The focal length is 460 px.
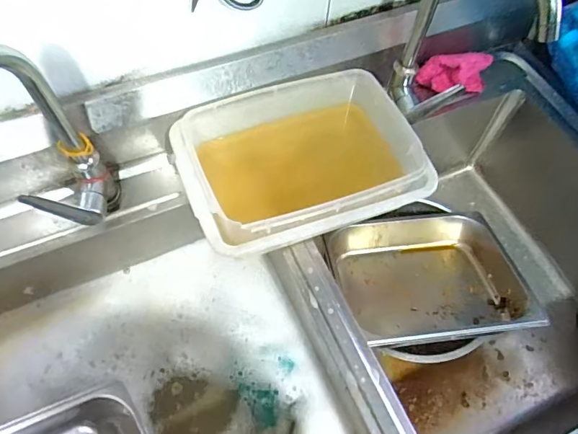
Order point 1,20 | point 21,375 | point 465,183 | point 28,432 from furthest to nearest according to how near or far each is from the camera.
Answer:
point 465,183
point 21,375
point 28,432
point 1,20

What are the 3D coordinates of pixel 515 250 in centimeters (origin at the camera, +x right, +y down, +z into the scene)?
(46.4, 6.9, 93.4)

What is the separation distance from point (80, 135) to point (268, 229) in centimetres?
26.5

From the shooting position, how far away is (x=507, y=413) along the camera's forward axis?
78.0 centimetres

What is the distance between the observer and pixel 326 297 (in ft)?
2.051

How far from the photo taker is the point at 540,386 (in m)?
0.799

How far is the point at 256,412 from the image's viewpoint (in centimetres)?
68.8

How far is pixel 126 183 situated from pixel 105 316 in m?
0.222

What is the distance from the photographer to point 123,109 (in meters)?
0.626

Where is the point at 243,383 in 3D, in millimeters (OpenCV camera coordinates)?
(-71, 258, 706)

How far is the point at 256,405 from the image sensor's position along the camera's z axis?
0.692m

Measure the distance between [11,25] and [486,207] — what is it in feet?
2.898

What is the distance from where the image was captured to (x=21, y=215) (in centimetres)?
65.8

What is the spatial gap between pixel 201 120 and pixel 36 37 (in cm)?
22.1

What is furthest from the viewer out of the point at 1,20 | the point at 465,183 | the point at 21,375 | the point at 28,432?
the point at 465,183

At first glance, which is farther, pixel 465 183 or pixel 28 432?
pixel 465 183

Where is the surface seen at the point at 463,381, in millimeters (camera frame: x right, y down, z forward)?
(308, 291, 805)

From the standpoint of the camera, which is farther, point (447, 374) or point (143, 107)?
point (447, 374)

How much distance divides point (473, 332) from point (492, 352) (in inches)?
6.00

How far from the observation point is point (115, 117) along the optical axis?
627mm

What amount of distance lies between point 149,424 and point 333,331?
316 millimetres

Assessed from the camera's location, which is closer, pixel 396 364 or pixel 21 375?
pixel 21 375

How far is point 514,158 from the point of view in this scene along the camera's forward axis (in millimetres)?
1142
